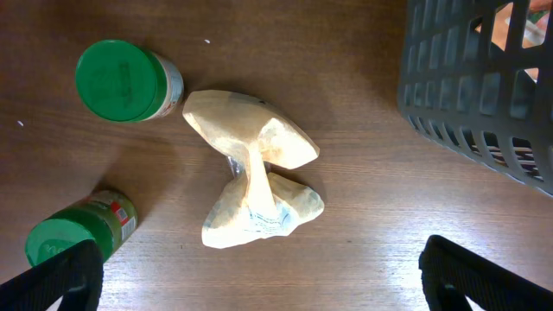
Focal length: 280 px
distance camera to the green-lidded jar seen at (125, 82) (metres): 0.23
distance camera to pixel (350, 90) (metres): 0.32
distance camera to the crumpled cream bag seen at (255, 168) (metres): 0.26
